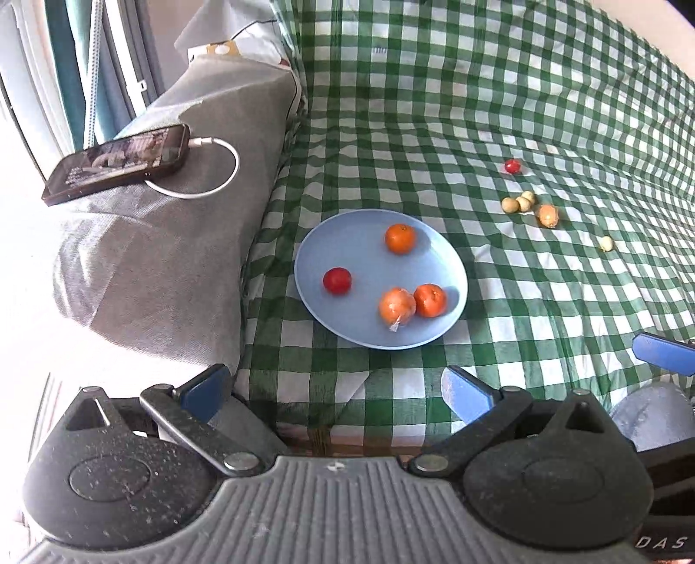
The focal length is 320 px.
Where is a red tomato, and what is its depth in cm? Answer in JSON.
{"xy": [336, 280], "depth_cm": 34.4}
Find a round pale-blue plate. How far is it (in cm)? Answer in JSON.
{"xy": [348, 239], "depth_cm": 39.7}
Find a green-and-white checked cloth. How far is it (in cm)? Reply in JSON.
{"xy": [423, 94], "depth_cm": 58.2}
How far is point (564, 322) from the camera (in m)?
0.347
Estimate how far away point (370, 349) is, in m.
0.324
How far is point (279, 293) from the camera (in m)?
0.351
